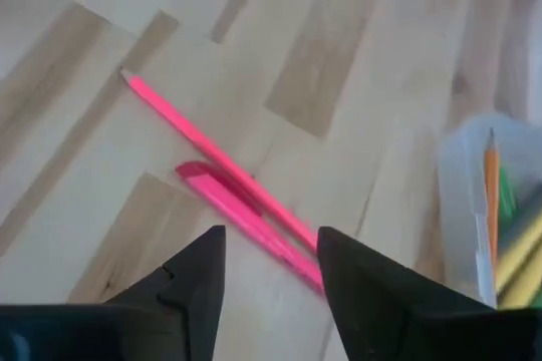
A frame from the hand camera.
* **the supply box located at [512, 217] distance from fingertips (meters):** 0.215
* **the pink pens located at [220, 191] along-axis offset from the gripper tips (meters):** 0.069
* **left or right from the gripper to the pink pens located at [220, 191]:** left
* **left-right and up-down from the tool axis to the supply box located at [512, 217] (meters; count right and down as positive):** [0.180, 0.046]
